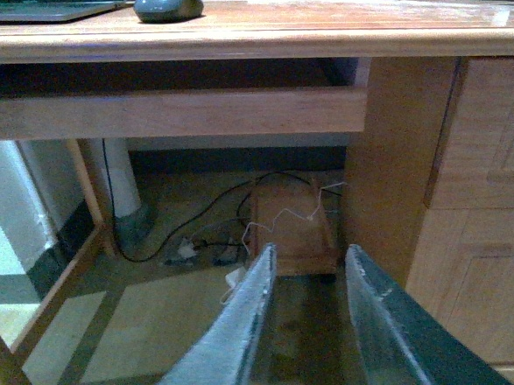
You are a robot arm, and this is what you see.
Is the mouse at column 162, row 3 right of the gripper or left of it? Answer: left
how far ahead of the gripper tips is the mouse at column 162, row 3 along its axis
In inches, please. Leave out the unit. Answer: 14.6
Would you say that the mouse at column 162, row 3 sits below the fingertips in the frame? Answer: no
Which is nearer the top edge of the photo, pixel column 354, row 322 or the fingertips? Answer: the fingertips
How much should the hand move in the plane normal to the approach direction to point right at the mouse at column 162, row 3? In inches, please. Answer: left by 5.7 and up by 1.8
